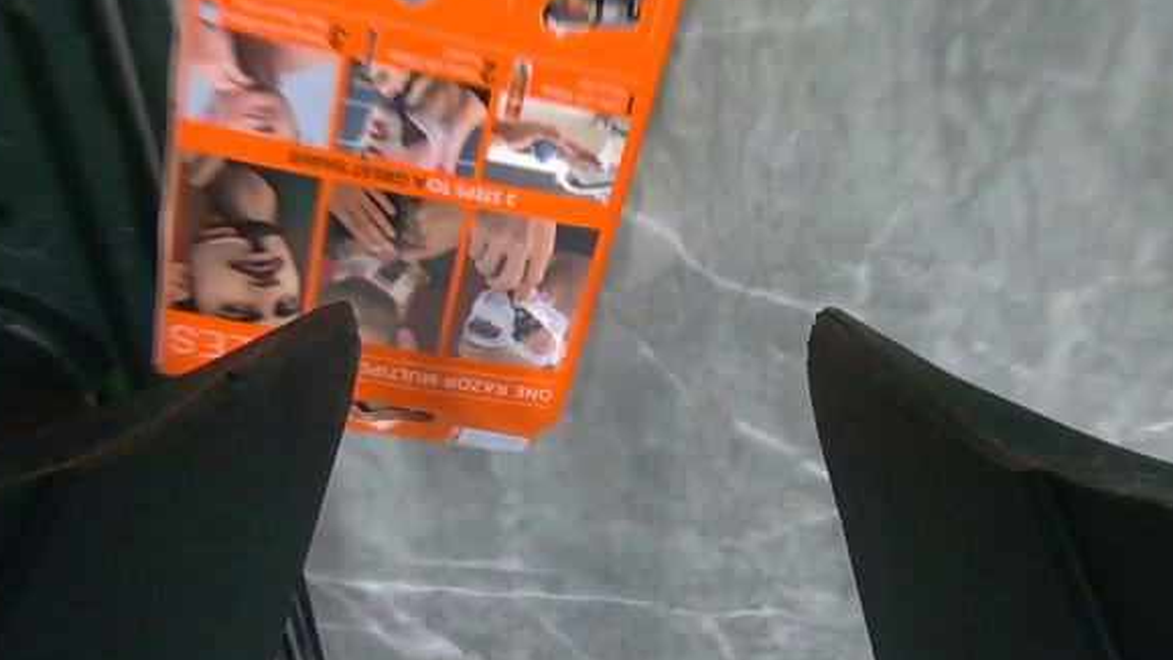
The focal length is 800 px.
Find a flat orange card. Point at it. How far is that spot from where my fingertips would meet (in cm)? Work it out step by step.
Where the fingertips would meet: pixel (575, 323), depth ~ 14.9 cm
Flat orange card: pixel (449, 45), depth ~ 16.7 cm
Forward = object depth - fingertip depth = 16.7 - 14.9 = 1.8 cm
Right of the fingertips ~ -2.7 cm
Down from the fingertips ~ -5.6 cm
Distance = sqrt(forward**2 + right**2 + down**2) = sqrt(1.8**2 + (-2.7)**2 + (-5.6)**2) = 6.5 cm
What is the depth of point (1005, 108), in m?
0.22
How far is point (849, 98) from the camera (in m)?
0.21
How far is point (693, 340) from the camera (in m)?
0.23
